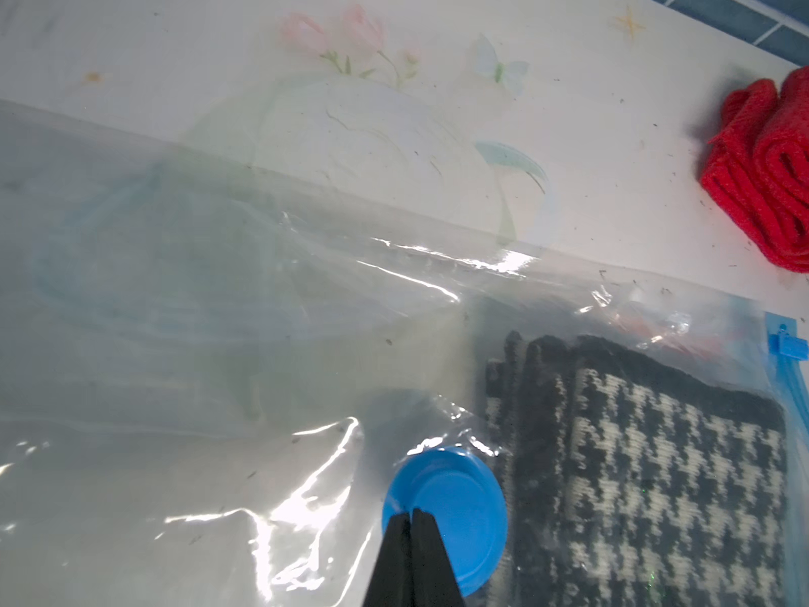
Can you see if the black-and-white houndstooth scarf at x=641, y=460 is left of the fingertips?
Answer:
no
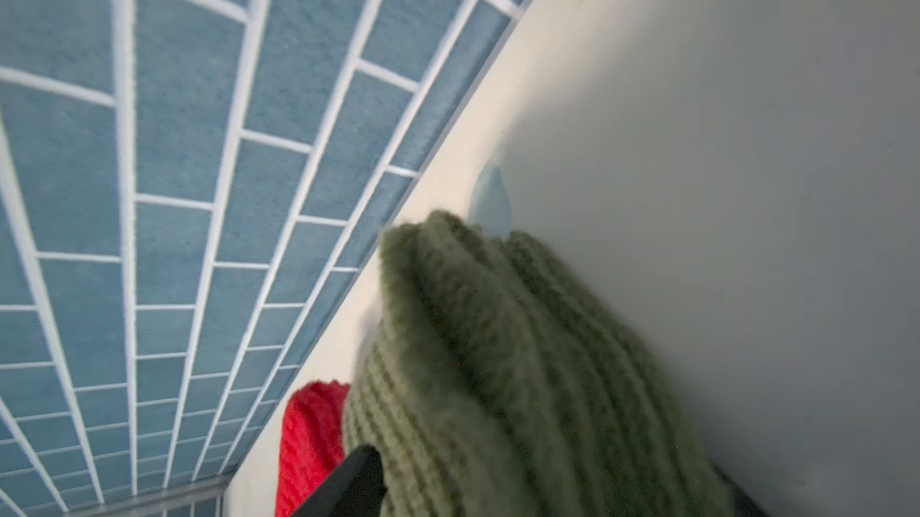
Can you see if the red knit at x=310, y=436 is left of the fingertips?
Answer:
yes
